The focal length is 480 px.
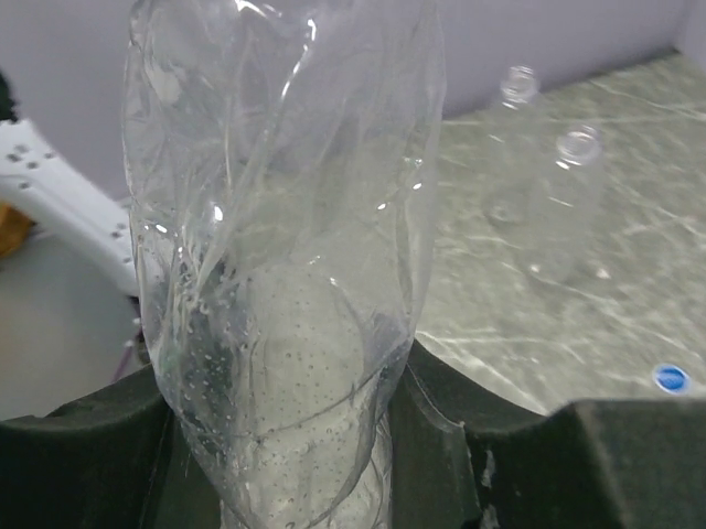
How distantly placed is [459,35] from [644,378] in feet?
1.612

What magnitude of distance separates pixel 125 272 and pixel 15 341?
0.356 meters

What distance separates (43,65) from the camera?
588 millimetres

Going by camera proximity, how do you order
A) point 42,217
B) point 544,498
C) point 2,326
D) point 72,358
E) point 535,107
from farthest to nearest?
point 2,326, point 72,358, point 535,107, point 42,217, point 544,498

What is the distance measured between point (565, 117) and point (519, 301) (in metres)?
0.317

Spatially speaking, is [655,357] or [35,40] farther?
[35,40]

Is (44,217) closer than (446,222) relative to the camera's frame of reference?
Yes

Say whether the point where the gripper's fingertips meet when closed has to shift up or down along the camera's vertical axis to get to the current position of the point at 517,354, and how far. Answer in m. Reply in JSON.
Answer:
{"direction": "down", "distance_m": 0.080}

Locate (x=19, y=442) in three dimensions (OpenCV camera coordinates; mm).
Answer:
(-31, 17, 43)

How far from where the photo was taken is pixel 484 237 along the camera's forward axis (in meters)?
0.622

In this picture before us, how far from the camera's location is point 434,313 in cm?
57.7

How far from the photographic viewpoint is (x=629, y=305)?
21.16 inches

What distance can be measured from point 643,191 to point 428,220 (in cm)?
26.8

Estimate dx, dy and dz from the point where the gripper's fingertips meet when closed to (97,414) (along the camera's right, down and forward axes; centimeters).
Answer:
(-2.4, 0.4, -8.0)

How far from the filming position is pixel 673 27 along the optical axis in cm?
73.6

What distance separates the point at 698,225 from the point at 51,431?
2.252 ft

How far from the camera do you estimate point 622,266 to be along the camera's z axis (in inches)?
22.22

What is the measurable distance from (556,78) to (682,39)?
0.597 feet

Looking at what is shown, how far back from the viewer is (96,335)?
2.135 feet

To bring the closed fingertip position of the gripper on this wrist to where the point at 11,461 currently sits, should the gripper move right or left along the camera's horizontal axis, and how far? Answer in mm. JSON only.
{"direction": "left", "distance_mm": 19}

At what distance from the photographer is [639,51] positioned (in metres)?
0.755

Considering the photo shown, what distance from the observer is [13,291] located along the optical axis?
0.728 metres

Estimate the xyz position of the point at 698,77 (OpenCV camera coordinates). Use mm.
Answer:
(492, -267, 700)

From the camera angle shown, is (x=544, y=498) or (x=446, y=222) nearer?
(x=544, y=498)

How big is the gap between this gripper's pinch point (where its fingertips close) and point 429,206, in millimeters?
516

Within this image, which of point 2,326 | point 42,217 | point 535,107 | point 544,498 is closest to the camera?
point 544,498

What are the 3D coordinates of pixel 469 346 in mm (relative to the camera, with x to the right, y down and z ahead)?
(130, 92, 545)
